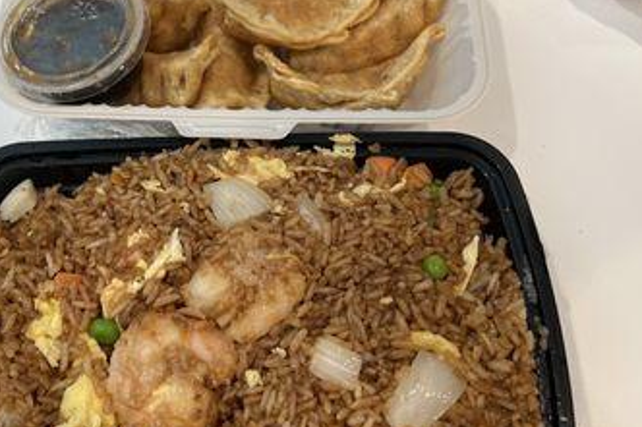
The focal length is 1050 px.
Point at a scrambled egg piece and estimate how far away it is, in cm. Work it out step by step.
Pixel: (149, 273)
Edges: (103, 310), (180, 244)
Apparent size = sqrt((180 - 103)**2 + (310 - 244)**2) = 101 px
Real size ~ 3.8 cm
Distance = focal length * real size / apparent size = 1050 * 3.8 / 101 = 39.5 cm
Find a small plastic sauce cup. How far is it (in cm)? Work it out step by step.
Pixel: (74, 35)
Edges: (6, 72), (142, 0)
Apparent size = sqrt((142 - 6)**2 + (72 - 0)**2) = 154 px
Real size ~ 6.6 cm
Distance = focal length * real size / apparent size = 1050 * 6.6 / 154 = 45.0 cm
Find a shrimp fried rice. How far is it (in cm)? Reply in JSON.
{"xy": [250, 337], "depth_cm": 37.9}
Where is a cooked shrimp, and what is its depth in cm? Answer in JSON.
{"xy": [169, 377], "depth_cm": 36.5}
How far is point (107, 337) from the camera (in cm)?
38.4
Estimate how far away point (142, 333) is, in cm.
37.3
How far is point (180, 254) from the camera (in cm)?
39.6
